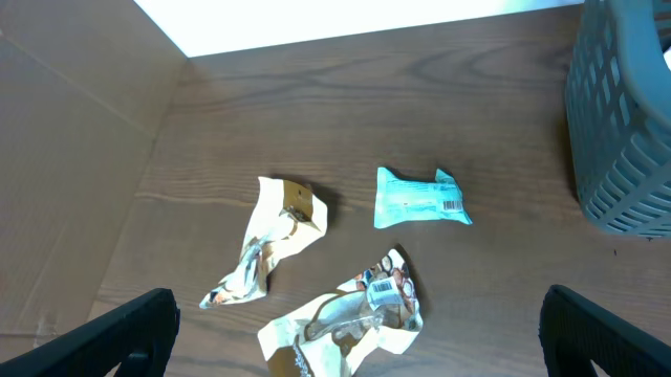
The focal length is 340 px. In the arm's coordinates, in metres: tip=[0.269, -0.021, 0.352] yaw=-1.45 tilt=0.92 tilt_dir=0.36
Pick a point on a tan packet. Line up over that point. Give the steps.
Tan packet: pixel (287, 220)
Going straight down, the gripper lands at: (423, 334)
Error right in the image ≈ -0.169 m
Error up in the image ≈ 0.146 m
Image right, in the arm's axes = (cos(yaw), sin(yaw)) = (cos(-1.45), sin(-1.45)) = (0.121, -0.993)
Image up, in the arm's axes = (-sin(yaw), cos(yaw)) = (0.993, 0.121)
Move = error right * image right + error up * image up = -0.169 * (0.121, -0.993) + 0.146 * (0.993, 0.121) = (0.125, 0.185) m
Target = tip + move = (0.269, -0.021) + (0.125, 0.185) = (0.394, 0.164) m
Distance to move = sqrt(0.125^2 + 0.185^2) = 0.223 m
Lined up before the move (within 0.02 m)? 0.223 >= 0.02, so no
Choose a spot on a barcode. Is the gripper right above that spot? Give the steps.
Barcode: pixel (451, 205)
Going straight down, the gripper lands at: (423, 334)
Error right in the image ≈ 0.050 m
Error up in the image ≈ 0.149 m
Image right, in the arm's axes = (cos(yaw), sin(yaw)) = (cos(-1.45), sin(-1.45)) = (0.121, -0.993)
Image up, in the arm's axes = (-sin(yaw), cos(yaw)) = (0.993, 0.121)
Move = error right * image right + error up * image up = 0.050 * (0.121, -0.993) + 0.149 * (0.993, 0.121) = (0.154, -0.032) m
Target = tip + move = (0.269, -0.021) + (0.154, -0.032) = (0.423, -0.053) m
Distance to move = sqrt(0.154^2 + (-0.032)^2) = 0.157 m
Lined up (within 0.02 m)? 0.157 >= 0.02, so no
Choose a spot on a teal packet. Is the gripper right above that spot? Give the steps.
Teal packet: pixel (411, 200)
Going straight down, the gripper lands at: (423, 334)
Error right in the image ≈ 0.001 m
Error up in the image ≈ 0.160 m
Image right, in the arm's axes = (cos(yaw), sin(yaw)) = (cos(-1.45), sin(-1.45)) = (0.121, -0.993)
Image up, in the arm's axes = (-sin(yaw), cos(yaw)) = (0.993, 0.121)
Move = error right * image right + error up * image up = 0.001 * (0.121, -0.993) + 0.160 * (0.993, 0.121) = (0.159, 0.018) m
Target = tip + move = (0.269, -0.021) + (0.159, 0.018) = (0.428, -0.003) m
Distance to move = sqrt(0.159^2 + 0.018^2) = 0.160 m
Lined up (within 0.02 m)? 0.160 >= 0.02, so no
